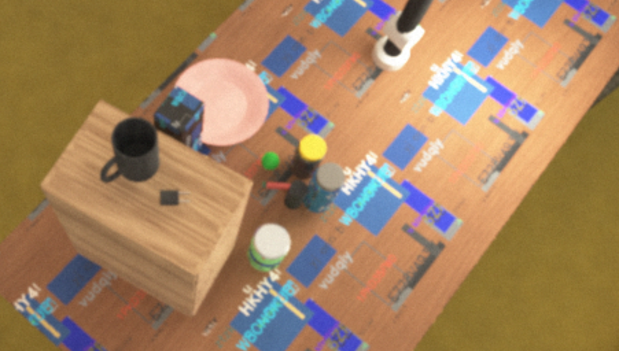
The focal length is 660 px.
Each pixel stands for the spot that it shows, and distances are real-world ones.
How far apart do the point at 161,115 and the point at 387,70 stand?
61.4 centimetres

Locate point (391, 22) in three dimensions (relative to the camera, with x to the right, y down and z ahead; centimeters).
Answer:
(17.7, -33.6, 151.1)

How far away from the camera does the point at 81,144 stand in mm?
1003

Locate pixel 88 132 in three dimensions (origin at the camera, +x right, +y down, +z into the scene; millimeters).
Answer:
(-350, -70, 1012)

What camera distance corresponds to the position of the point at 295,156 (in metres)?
1.410

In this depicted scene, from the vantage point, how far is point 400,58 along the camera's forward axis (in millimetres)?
1596

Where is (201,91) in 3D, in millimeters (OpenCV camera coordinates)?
(-249, -195, 1506)

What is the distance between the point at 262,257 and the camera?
128.5 cm

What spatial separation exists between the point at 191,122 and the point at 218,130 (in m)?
0.228

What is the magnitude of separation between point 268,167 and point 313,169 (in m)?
0.100

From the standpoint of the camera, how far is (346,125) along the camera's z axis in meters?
1.546

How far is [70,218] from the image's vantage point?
1.052 m

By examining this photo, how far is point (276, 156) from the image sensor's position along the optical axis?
4.743ft

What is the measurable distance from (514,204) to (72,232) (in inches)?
38.02

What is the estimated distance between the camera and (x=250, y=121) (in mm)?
1493

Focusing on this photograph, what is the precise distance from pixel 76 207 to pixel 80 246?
0.982 ft

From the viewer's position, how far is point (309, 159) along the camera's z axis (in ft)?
4.513
